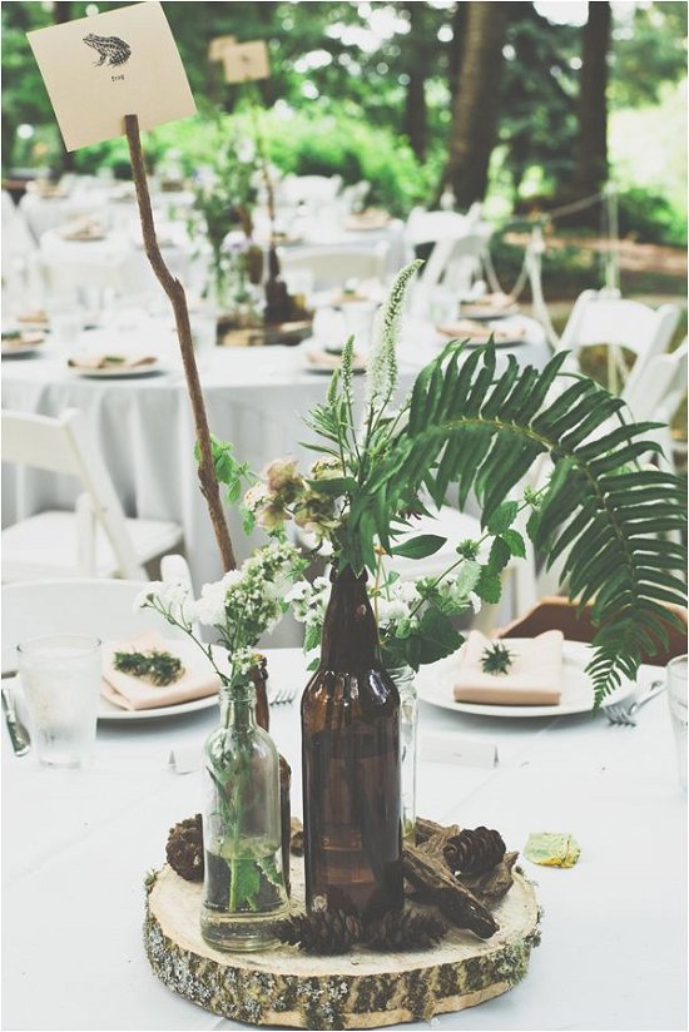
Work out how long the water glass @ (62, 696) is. I'd put the water glass @ (62, 696) at 0.12 metres.
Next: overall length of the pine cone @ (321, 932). Approximately 0.06 metres.
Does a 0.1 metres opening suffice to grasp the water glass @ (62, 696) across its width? Yes.
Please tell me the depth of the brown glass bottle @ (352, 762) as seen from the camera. It's 1.70 metres away.
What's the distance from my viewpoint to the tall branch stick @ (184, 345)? The tall branch stick @ (184, 345) sits about 1.73 metres away.
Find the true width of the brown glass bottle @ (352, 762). Best guess: 0.07 metres.
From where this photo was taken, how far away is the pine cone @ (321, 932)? Around 1.72 metres.
